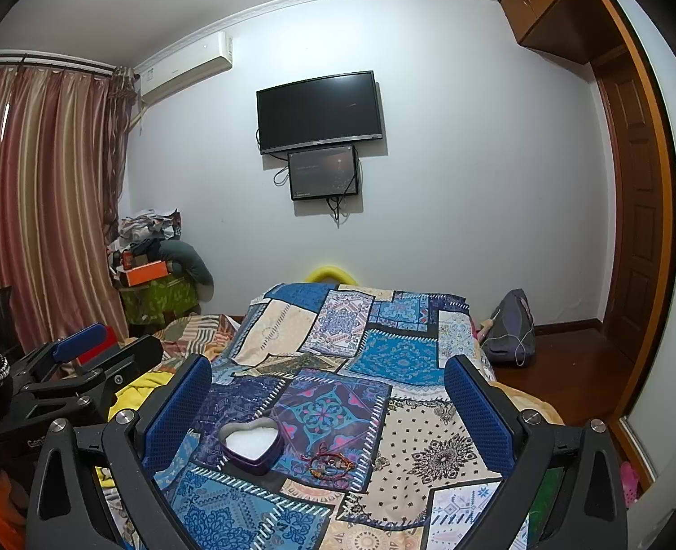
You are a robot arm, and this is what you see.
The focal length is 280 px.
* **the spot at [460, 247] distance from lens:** 1.550 meters
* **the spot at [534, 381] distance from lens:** 1.163 meters
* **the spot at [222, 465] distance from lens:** 0.323 meters
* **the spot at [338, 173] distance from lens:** 1.492 meters
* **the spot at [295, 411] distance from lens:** 0.452 meters
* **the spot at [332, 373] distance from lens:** 0.572 meters
